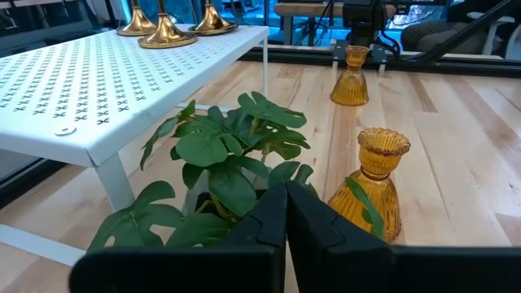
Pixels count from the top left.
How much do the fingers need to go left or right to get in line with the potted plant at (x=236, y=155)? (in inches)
About 1.0 in left, I think.

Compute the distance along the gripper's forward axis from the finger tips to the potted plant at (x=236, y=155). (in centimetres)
About 4.1 cm.

